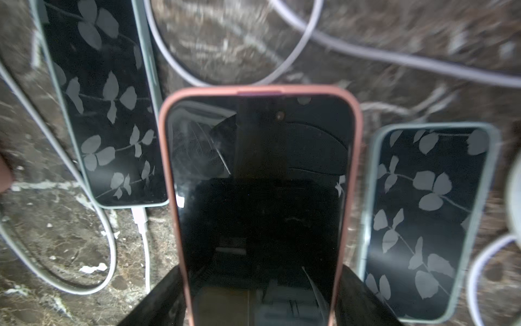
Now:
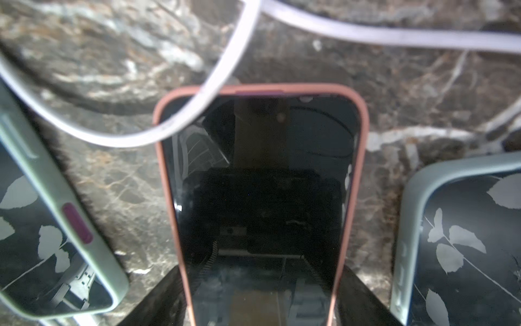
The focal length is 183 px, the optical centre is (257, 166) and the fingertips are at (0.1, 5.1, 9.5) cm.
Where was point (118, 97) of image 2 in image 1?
[212, 59]
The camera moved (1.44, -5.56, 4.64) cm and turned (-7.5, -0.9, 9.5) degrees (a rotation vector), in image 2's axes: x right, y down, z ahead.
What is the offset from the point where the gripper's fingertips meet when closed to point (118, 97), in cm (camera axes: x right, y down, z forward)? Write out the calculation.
Match in image 1: (212, 59)
Lens distortion: small
Without the rotation = (212, 59) rotated by (7.5, 0.9, -9.5) degrees = (191, 35)
Disparity in x = 191 - 118 = 73 px
Pixels from centre = 191 - 257 = -66 px
Depth = (focal length · move right - pixels from centre · move ahead) / disparity = (183 · 1.44 - (-66) · 4.64) / 73 = (263.52 - (-306.24)) / 73 = 569.76 / 73 = 7.8 cm
Right of the camera ≈ -6.0 cm
Down from the camera ≈ -2.8 cm
Offset = (right, down, depth) - fingertips = (-6.0, -2.8, 7.8) - (0.1, 5.1, 9.5) = (-6.1, -7.9, -1.7) cm
Between the fingers? no
